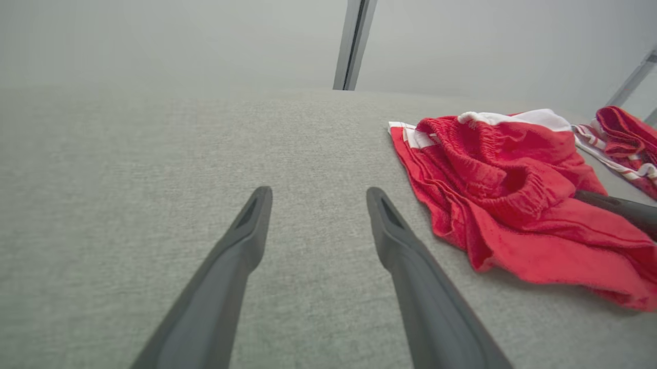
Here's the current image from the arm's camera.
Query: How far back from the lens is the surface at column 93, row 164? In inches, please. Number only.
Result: 6.7
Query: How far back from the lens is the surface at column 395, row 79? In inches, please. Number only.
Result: 27.0
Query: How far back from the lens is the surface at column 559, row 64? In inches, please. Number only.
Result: 29.1
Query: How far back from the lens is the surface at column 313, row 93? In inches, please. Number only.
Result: 12.8
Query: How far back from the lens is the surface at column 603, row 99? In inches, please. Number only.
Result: 34.0
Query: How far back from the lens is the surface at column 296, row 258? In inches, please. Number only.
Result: 5.5
